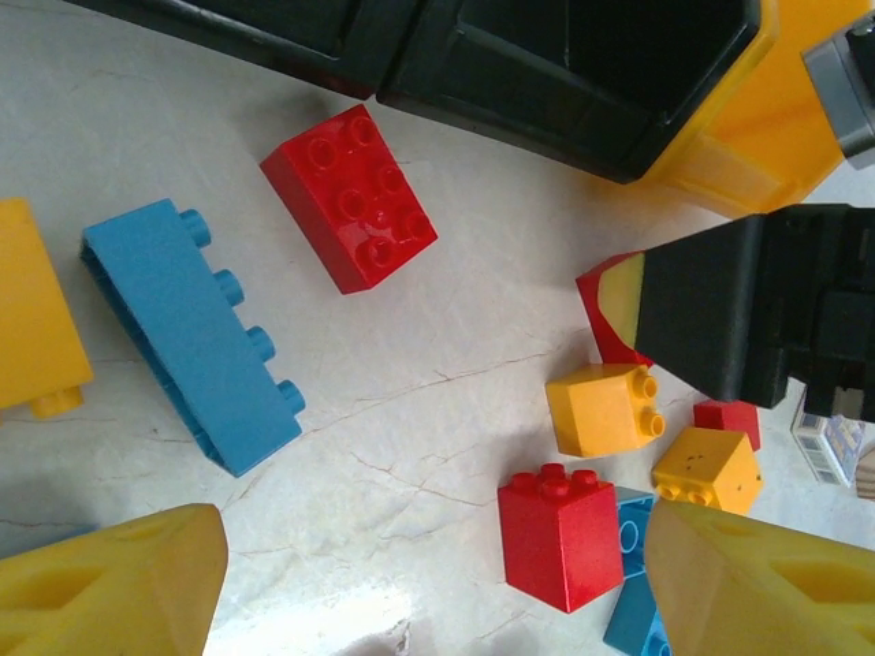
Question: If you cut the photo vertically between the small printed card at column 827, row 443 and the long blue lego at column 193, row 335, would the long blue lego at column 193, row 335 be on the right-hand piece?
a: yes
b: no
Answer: b

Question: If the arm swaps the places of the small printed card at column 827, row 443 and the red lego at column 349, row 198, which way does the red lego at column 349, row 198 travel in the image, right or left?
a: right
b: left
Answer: a

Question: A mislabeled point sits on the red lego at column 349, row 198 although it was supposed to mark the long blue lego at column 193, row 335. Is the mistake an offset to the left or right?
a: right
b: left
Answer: a

